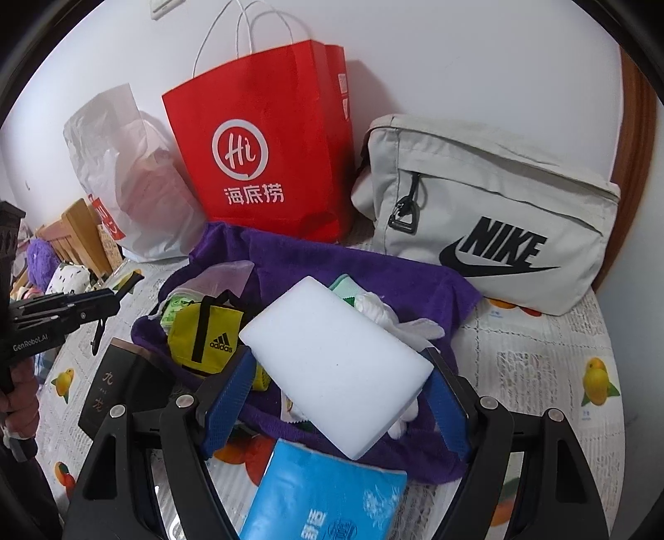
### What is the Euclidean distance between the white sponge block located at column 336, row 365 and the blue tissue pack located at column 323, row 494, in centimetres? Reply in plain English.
Approximately 9.1 cm.

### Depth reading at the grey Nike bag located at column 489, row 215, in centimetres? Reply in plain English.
Its depth is about 21.2 cm.

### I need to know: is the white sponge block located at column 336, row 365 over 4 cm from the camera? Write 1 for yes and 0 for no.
1

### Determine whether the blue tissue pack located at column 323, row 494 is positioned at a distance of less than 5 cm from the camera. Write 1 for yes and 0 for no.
0

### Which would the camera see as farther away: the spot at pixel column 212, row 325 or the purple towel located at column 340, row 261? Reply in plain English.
I think the purple towel located at column 340, row 261.

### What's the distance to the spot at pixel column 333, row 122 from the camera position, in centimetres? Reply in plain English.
25.3 cm from the camera.

